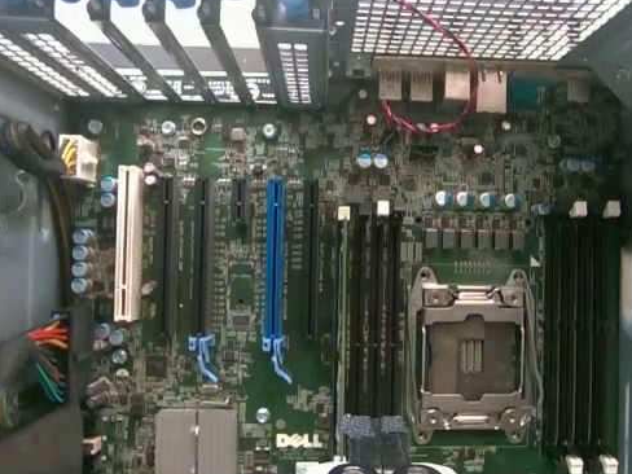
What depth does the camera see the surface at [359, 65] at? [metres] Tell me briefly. From the lens, the surface at [359, 65] is about 0.277 m away.
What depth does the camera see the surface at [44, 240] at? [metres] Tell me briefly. From the lens, the surface at [44, 240] is about 0.287 m away.
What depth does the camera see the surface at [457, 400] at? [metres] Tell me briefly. From the lens, the surface at [457, 400] is about 0.292 m away.
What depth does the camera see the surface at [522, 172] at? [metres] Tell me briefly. From the lens, the surface at [522, 172] is about 0.301 m away.
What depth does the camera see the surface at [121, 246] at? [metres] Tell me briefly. From the lens, the surface at [121, 246] is about 0.288 m away.
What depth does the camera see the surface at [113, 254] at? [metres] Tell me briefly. From the lens, the surface at [113, 254] is about 0.302 m away.
